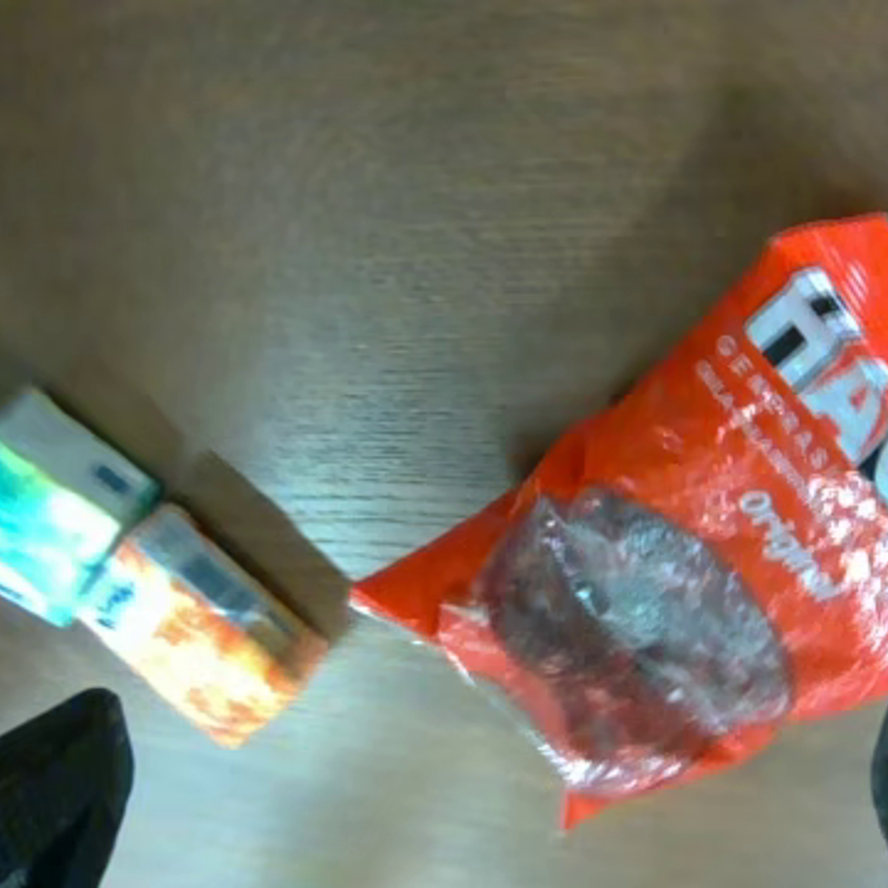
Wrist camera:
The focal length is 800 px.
After going 13 centimeters forward, am I still short of the red bag near (832,514)?
[a] Yes
[b] No
-> b
aim check on the red bag near (832,514), tolerance 3 centimeters
[a] No
[b] Yes
-> a
